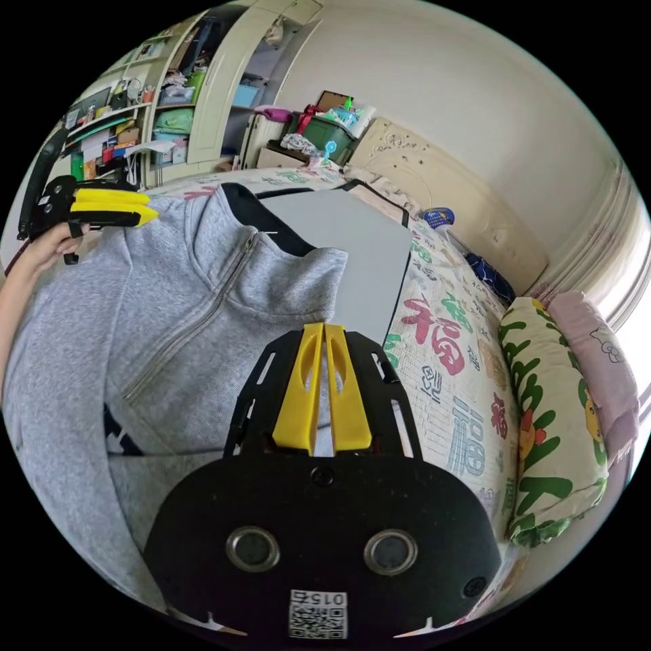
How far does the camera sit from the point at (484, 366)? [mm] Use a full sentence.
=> The distance between the lens and the point at (484, 366) is 633 millimetres.
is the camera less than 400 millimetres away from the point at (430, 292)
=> No
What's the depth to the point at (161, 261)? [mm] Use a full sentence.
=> The point at (161, 261) is at a depth of 319 millimetres.
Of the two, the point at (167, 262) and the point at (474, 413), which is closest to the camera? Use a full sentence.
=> In the depth comparison of the point at (167, 262) and the point at (474, 413), the closer one is the point at (167, 262).
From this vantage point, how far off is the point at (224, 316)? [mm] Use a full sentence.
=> Measured from the camera, the point at (224, 316) is 335 millimetres away.
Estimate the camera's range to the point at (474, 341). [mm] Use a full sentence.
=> Relative to the camera, the point at (474, 341) sits at a depth of 704 millimetres.
